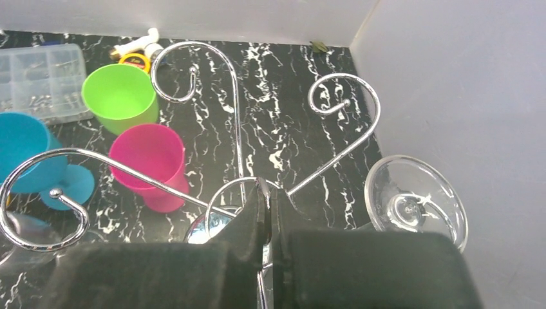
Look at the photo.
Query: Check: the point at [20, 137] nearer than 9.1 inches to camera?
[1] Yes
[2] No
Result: 2
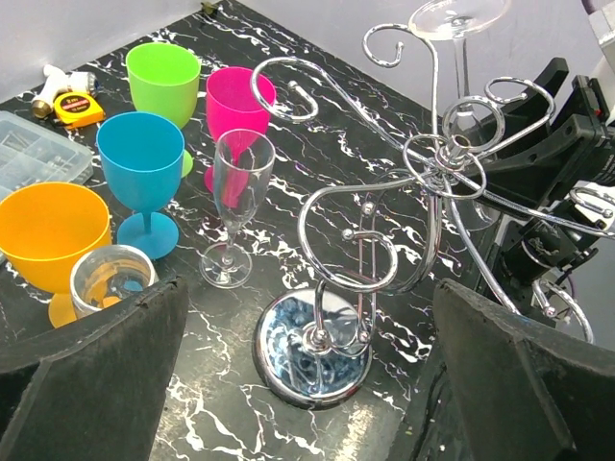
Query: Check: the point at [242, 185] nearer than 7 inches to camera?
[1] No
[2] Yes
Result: 1
